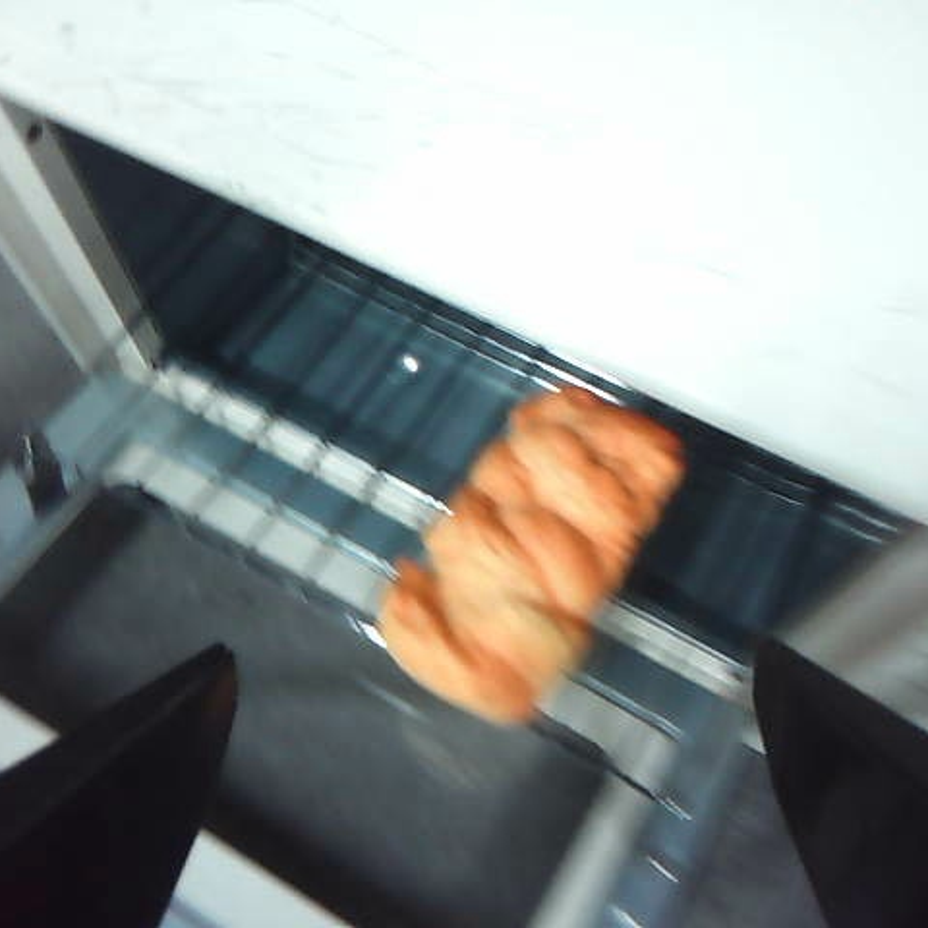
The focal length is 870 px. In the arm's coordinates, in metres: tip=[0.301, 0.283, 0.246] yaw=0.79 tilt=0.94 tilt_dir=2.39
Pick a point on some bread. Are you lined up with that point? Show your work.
Bread: at (550, 517)
Where the gripper would land, going straight down: (514, 880)
Gap right in the image ≈ 0.012 m
Gap up in the image ≈ 0.073 m
Image right, in the arm's axes = (cos(yaw), sin(yaw)) = (cos(0.79), sin(0.79)) = (0.704, 0.710)
Image up, in the arm's axes = (-sin(yaw), cos(yaw)) = (-0.710, 0.704)
Move = gap right × image right + gap up × image up = 0.012 × (0.704, 0.710) + 0.073 × (-0.710, 0.704) = (-0.043, 0.060) m
New position = tip + move = (0.301, 0.283) + (-0.043, 0.060) = (0.258, 0.343) m
Distance to move = √((-0.043)² + 0.060²) = 0.074 m
Lined up (within 0.02 m)? 0.074 ≥ 0.02, so no
